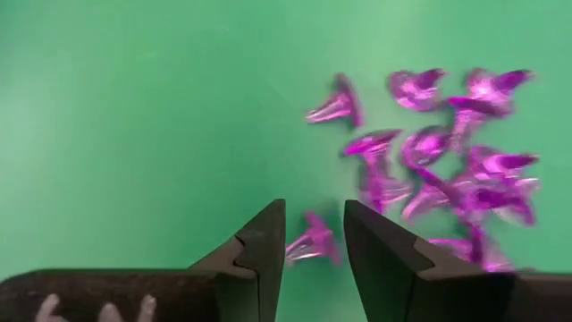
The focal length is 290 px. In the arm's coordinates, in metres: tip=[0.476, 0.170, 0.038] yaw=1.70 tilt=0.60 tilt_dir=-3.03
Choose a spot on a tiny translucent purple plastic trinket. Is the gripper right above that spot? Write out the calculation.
Tiny translucent purple plastic trinket: at (315, 245)
Spot straight below the gripper: (312, 214)
Error right in the image ≈ 0.000 m
Error up in the image ≈ -0.012 m
Image right, in the arm's axes = (cos(yaw), sin(yaw)) = (cos(1.70), sin(1.70)) = (-0.129, 0.992)
Image up, in the arm's axes = (-sin(yaw), cos(yaw)) = (-0.992, -0.129)
Move = error right × image right + error up × image up = 0.000 × (-0.129, 0.992) + (-0.012) × (-0.992, -0.129) = (0.012, 0.002) m
Goal = tip + move = (0.476, 0.170) + (0.012, 0.002) = (0.488, 0.172) m
Distance to move = √(0.012² + 0.002²) = 0.012 m
Lined up (within 0.02 m)? 0.012 < 0.02, so yes
